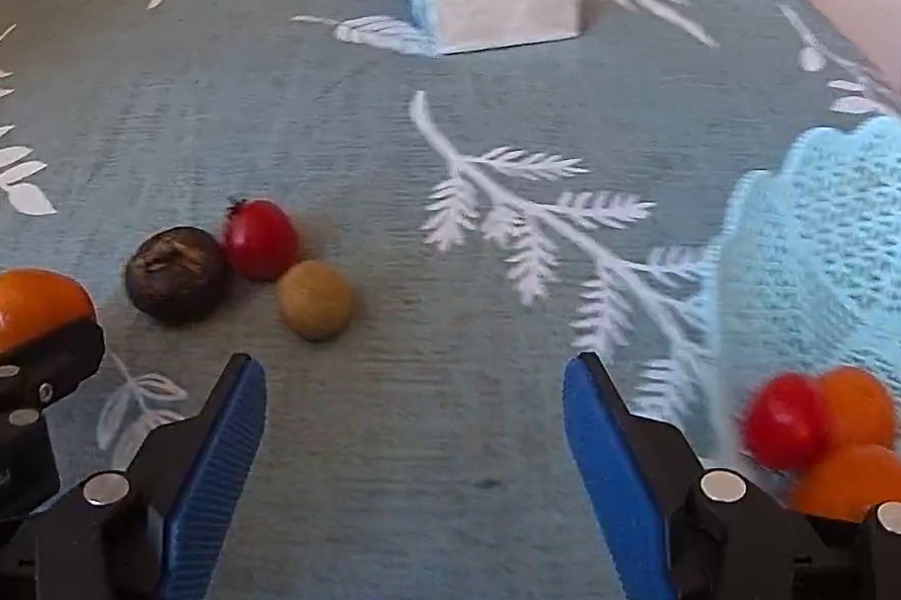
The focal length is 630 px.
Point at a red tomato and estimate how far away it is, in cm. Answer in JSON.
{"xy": [783, 426], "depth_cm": 13.4}
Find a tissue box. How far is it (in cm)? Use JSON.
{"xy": [468, 1], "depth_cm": 33.3}
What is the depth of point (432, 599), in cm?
14.5
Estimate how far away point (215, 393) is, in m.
0.10
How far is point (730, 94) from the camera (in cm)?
31.6
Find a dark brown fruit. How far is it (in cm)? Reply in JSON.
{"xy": [175, 280], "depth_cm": 21.1}
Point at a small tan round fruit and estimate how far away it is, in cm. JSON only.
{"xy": [316, 298], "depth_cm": 20.5}
